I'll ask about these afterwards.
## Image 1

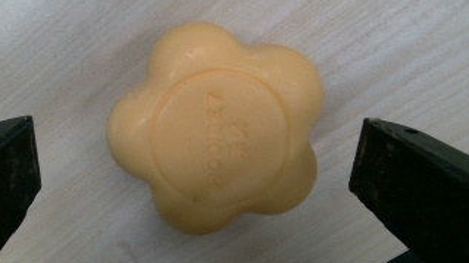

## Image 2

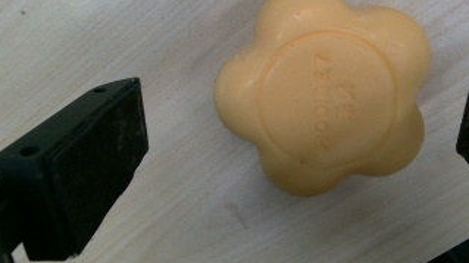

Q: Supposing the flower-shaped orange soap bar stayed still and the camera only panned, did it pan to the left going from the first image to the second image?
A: yes
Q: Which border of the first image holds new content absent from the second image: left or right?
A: right
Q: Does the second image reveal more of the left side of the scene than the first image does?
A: yes
